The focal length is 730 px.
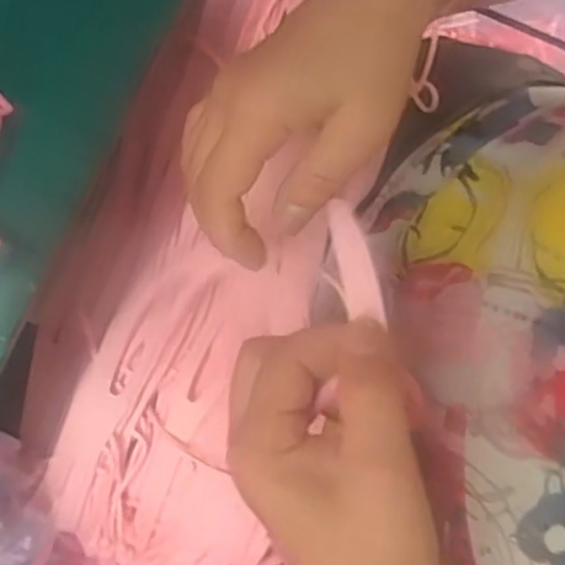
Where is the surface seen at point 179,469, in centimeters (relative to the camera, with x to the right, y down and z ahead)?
(-6.2, 10.8, 43.1)

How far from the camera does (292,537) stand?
250mm

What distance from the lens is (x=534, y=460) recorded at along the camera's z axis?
289mm

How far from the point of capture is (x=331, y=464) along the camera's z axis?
256 millimetres

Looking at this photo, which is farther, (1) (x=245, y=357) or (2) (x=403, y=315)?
(2) (x=403, y=315)

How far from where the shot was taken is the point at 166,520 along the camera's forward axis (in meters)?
0.452

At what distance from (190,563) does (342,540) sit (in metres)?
0.245

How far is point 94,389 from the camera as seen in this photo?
1.395 feet

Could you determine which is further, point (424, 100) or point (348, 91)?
point (424, 100)

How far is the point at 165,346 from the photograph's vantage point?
441 mm

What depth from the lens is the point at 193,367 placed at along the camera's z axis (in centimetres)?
44.3

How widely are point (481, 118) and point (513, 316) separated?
0.603ft

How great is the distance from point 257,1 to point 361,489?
34.1cm

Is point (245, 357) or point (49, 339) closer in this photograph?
point (245, 357)

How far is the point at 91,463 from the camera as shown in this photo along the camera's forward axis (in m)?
0.434

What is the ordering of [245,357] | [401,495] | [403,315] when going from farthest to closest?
[403,315] → [245,357] → [401,495]

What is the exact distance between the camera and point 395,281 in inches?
15.43

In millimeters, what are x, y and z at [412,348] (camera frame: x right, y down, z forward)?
(61, 31, 372)

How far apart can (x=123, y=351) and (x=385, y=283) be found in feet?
0.518

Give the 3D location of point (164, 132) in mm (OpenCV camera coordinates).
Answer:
(-77, -97, 457)

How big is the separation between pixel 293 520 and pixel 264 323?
0.690 ft

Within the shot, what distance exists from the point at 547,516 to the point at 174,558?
25.4cm

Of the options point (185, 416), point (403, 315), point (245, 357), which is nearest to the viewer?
point (245, 357)
